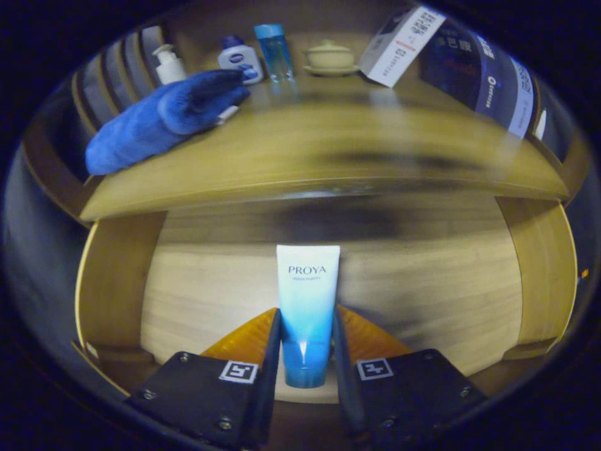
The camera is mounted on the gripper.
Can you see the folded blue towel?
Yes.
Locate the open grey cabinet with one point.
Not in view.
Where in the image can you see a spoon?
Not visible.
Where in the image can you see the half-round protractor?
Half-round protractor not visible.
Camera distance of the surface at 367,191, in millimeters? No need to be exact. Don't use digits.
One hundred three millimetres.
